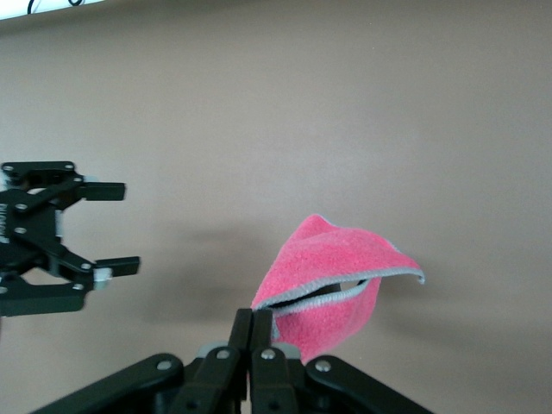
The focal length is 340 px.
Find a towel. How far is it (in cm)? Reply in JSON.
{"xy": [316, 312], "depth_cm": 17.7}
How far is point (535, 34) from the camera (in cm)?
46.3
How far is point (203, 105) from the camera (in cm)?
60.7
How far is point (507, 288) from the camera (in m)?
0.455
